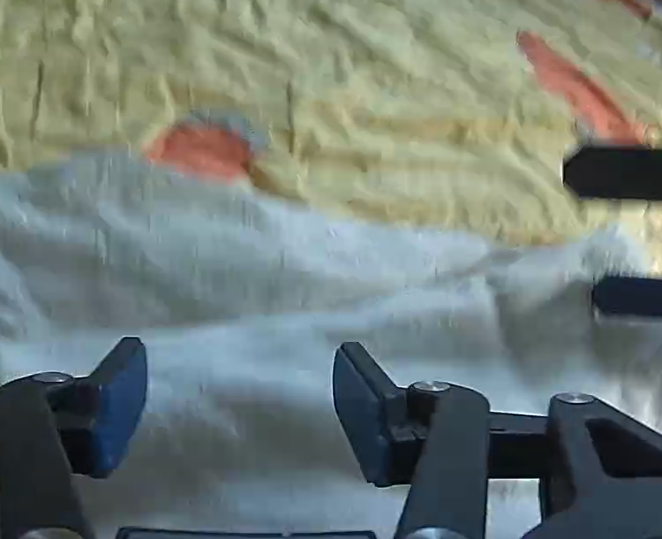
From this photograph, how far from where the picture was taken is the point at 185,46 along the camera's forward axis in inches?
14.27

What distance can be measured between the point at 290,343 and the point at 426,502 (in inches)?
5.34

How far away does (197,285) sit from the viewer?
0.715 feet

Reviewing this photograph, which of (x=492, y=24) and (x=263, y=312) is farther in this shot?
(x=492, y=24)

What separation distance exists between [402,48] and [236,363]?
333 millimetres

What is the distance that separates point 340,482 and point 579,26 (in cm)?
65.3

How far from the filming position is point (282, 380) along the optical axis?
19.4 centimetres

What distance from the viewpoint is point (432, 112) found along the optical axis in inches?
15.52

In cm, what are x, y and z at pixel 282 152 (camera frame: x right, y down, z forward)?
(-2.3, -5.6, 31.5)

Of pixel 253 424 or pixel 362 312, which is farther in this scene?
pixel 362 312

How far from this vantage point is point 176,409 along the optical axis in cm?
17.4

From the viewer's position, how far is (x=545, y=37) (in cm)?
59.4

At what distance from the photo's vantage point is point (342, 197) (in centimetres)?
30.2

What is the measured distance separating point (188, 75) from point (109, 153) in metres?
0.124

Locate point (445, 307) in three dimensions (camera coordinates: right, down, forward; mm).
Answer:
(44, 15, 250)

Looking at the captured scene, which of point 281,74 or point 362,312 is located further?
point 281,74

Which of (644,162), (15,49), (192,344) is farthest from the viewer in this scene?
(15,49)

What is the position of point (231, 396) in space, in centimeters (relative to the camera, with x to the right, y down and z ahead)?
(-2.7, 3.6, 18.3)

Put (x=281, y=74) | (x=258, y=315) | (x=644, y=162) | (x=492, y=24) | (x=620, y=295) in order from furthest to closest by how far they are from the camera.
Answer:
(x=492, y=24), (x=281, y=74), (x=620, y=295), (x=258, y=315), (x=644, y=162)

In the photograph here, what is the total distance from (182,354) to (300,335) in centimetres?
4.3

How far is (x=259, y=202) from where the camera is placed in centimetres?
25.0

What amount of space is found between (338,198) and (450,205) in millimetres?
63

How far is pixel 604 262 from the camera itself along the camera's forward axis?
0.283 meters
